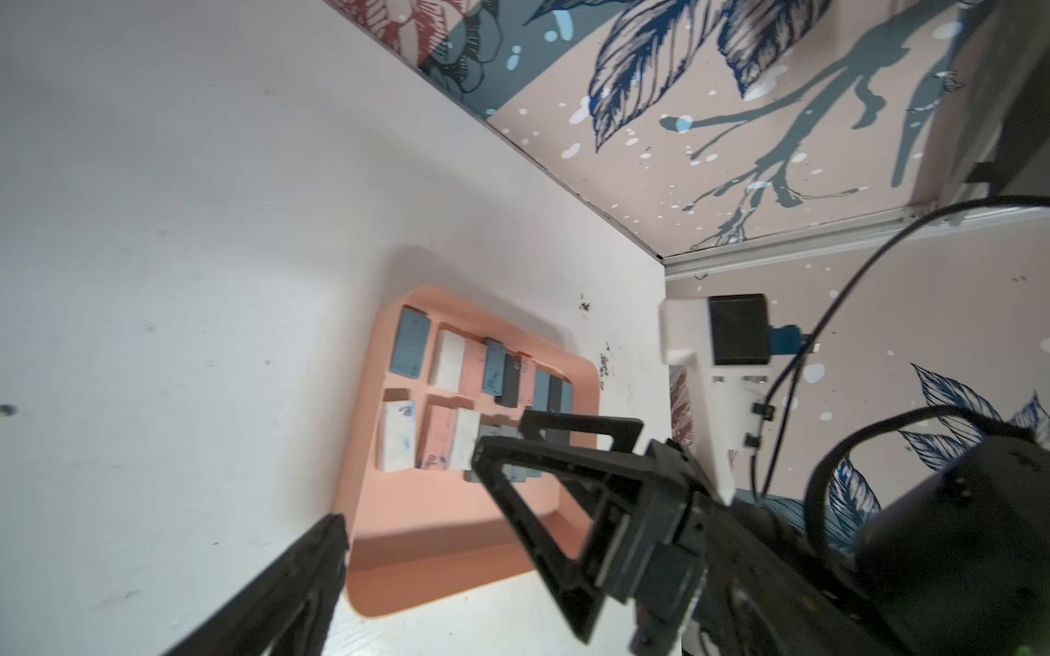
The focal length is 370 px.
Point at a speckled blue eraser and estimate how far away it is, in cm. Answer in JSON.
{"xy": [413, 329], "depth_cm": 27.5}
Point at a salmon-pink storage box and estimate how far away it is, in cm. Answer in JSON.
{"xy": [435, 543], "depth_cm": 28.3}
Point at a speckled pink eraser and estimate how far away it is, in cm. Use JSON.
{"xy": [435, 447], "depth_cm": 28.0}
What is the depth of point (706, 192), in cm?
57.2
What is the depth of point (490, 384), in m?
0.328
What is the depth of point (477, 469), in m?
0.167
